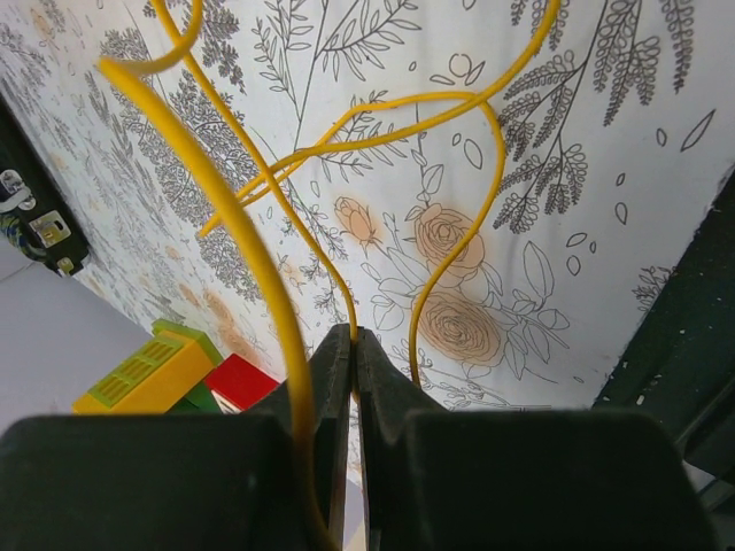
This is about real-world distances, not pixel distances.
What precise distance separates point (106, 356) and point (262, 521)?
2.015ft

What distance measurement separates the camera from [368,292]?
0.197 meters

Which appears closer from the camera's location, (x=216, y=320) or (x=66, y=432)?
(x=66, y=432)

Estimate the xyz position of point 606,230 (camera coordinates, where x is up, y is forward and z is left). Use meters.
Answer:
(0.013, 0.115, -0.064)

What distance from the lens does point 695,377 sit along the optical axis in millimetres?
131

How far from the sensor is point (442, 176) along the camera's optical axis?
13.6cm

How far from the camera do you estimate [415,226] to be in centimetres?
15.6

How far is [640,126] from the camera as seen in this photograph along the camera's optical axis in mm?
96

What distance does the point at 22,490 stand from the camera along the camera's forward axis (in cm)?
3.0

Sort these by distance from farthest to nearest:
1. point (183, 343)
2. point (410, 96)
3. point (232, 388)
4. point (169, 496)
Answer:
point (183, 343) > point (232, 388) > point (410, 96) > point (169, 496)

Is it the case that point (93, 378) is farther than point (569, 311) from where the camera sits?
Yes

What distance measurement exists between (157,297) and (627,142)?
0.395 m

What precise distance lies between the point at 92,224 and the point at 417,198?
1.155 ft

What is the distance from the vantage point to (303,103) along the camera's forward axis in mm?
152

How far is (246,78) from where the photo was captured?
161mm

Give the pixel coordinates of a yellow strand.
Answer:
(230, 212)

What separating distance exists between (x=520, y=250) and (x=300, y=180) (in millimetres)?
89

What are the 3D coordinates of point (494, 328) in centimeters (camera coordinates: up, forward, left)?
(-1.8, 16.2, -4.9)
